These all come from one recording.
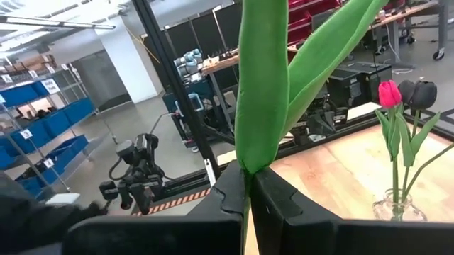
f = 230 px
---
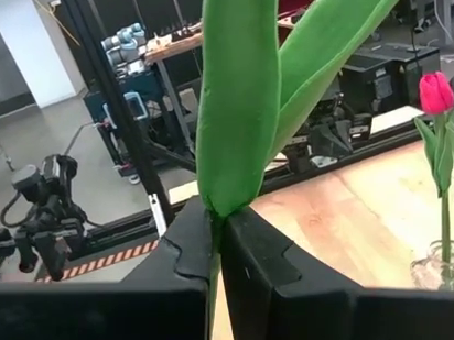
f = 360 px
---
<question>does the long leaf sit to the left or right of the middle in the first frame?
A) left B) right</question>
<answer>B</answer>
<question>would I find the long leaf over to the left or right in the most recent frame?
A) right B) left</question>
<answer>A</answer>
